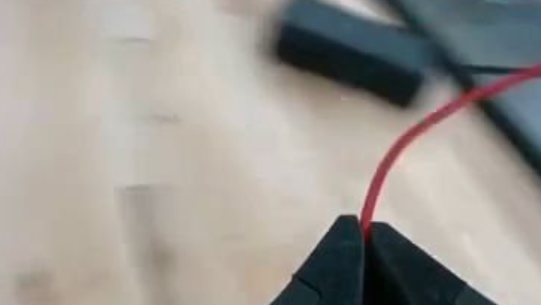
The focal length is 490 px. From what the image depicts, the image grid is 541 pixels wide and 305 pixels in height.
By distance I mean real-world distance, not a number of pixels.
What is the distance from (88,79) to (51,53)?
0.037 m

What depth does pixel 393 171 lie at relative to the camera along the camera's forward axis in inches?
15.03

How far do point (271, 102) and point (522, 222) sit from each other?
0.757 ft

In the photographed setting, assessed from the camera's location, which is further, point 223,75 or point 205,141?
point 223,75

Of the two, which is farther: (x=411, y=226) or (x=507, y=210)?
(x=507, y=210)

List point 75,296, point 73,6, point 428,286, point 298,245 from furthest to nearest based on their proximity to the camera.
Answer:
point 73,6 → point 298,245 → point 75,296 → point 428,286

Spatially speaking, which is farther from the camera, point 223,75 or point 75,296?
point 223,75

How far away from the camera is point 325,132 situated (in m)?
0.391

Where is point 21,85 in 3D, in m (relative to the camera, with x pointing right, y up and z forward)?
(-0.163, 0.044, 0.336)

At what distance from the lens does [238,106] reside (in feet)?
1.256

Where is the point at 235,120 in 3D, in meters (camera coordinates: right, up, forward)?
(-0.025, 0.024, 0.371)

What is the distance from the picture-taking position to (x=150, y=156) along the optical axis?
0.322 metres

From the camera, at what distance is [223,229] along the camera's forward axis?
0.296m

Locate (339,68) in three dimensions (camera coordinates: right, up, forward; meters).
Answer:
(0.064, 0.077, 0.436)

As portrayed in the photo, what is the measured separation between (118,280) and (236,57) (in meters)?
0.236

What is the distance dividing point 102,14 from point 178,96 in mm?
113

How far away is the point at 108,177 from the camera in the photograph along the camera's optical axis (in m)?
0.300

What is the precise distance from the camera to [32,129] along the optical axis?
31.1cm

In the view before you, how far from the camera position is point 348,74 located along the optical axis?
0.439 metres

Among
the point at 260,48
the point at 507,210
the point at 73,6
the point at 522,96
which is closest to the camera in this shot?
the point at 507,210

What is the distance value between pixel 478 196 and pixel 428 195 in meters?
0.052

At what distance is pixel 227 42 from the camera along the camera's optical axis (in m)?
0.445

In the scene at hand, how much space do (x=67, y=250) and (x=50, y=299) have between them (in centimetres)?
2.8
